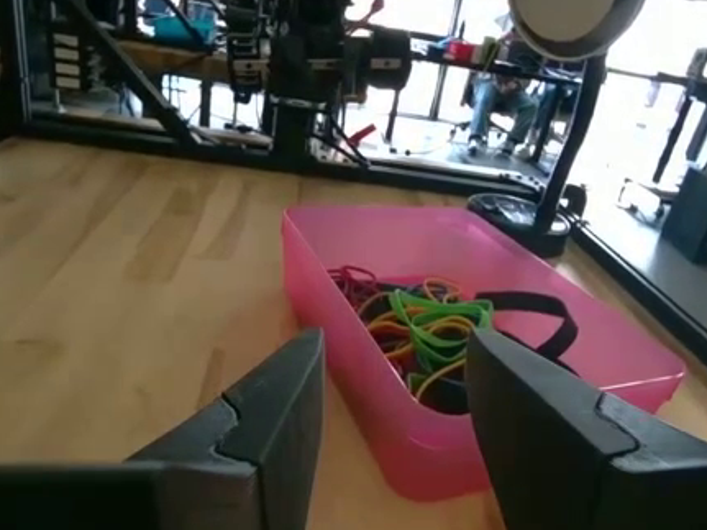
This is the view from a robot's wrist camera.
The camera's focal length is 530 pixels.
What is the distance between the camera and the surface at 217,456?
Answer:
5.9cm
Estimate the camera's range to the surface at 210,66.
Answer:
166.8cm
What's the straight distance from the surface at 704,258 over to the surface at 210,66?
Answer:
301.9cm
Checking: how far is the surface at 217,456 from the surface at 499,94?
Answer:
490.8cm
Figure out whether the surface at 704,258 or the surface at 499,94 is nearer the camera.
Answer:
the surface at 704,258
